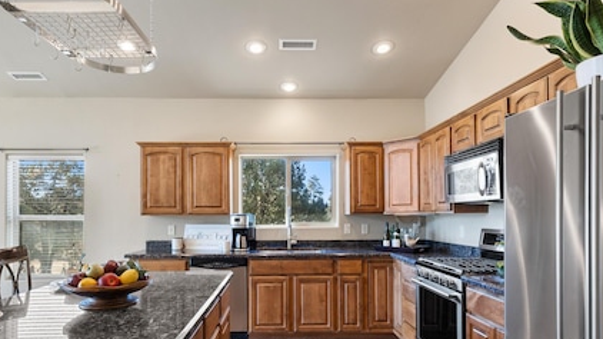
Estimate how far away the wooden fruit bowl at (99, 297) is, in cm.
155.2
